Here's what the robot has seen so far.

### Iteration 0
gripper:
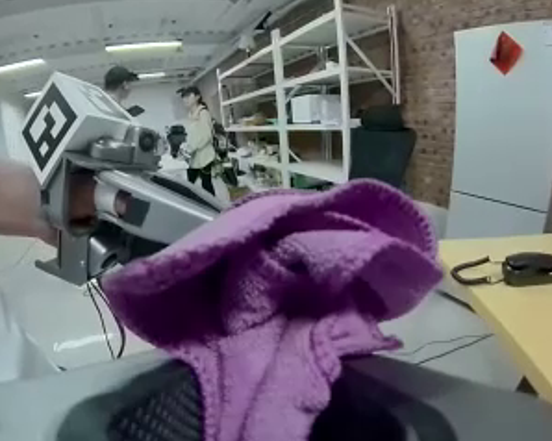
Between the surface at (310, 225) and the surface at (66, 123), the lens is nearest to the surface at (310, 225).

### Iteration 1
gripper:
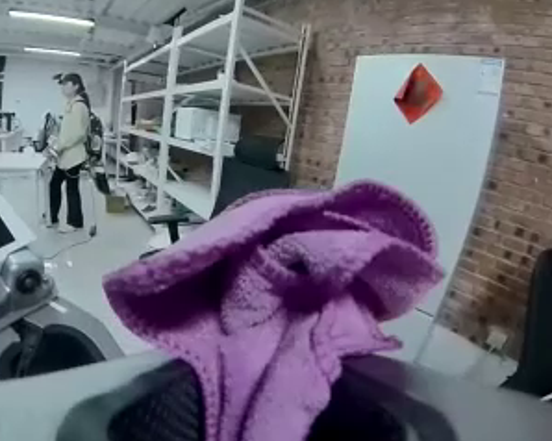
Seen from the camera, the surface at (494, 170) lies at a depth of 1.13m.
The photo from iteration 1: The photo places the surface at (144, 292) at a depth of 0.08m.
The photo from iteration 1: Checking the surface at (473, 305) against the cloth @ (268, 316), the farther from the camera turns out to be the surface at (473, 305).
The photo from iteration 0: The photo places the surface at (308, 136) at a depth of 3.35m.
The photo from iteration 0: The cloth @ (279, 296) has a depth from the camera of 0.09m.
